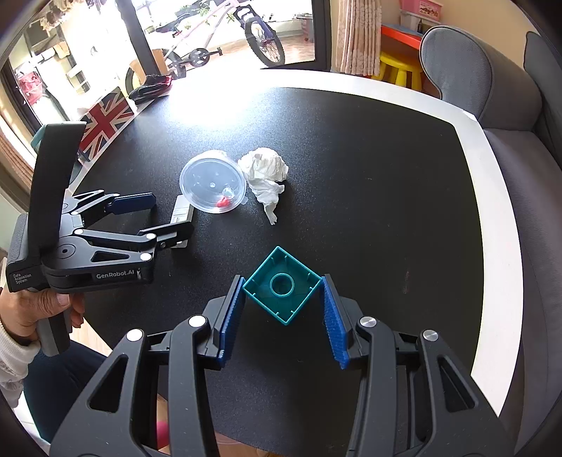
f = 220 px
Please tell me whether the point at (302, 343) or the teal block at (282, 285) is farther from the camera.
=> the point at (302, 343)
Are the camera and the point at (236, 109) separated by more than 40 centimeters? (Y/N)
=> N
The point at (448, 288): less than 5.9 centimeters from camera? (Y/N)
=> N
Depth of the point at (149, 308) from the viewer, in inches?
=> 6.4 inches
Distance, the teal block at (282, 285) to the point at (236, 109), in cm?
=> 29.1 centimeters
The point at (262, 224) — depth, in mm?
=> 190 millimeters
